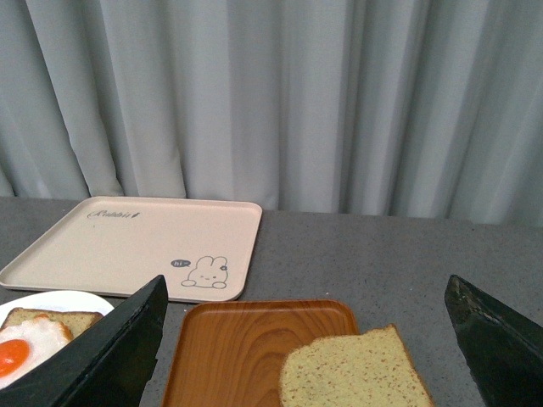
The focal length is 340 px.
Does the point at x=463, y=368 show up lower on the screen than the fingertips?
Yes.
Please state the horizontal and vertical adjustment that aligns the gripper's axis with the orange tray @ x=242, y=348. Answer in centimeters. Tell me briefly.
You'd move 4.5 cm to the left and 28.8 cm down.
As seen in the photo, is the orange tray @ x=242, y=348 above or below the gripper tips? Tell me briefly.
In the photo, the orange tray @ x=242, y=348 is below the gripper tips.
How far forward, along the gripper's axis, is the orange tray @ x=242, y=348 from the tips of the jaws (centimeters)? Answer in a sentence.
Along the gripper's pointing direction, the orange tray @ x=242, y=348 lies ahead of the fingertips by 19.6 cm.
